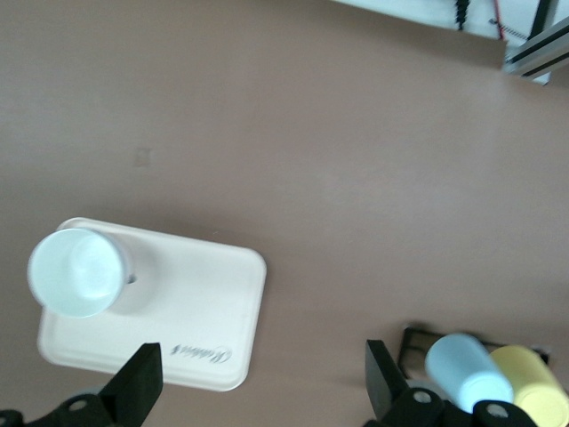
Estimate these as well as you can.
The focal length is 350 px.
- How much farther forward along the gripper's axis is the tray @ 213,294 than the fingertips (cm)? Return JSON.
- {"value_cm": 34.7}
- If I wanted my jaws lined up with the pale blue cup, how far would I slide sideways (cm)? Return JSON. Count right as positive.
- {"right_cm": -29.5}
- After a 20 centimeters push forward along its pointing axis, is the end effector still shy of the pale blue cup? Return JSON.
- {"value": true}
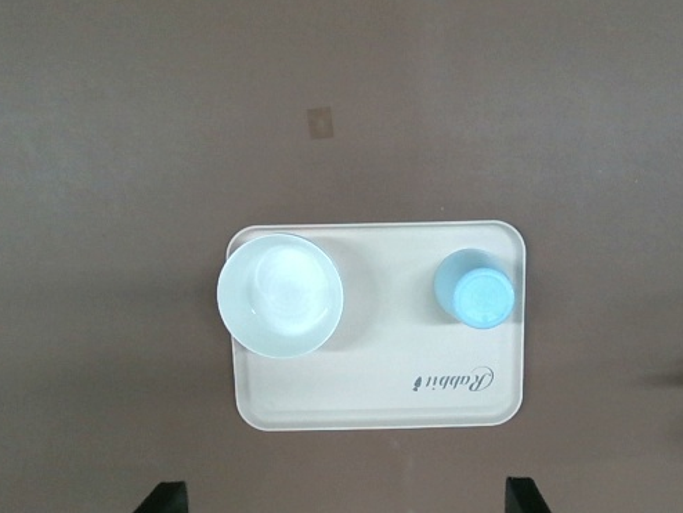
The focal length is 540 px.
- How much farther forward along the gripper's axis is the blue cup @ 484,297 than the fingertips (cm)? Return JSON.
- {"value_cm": 29.6}
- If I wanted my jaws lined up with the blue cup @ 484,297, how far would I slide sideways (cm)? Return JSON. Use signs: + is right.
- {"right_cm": 9.6}
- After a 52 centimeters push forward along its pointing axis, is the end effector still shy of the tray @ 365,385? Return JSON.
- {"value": false}
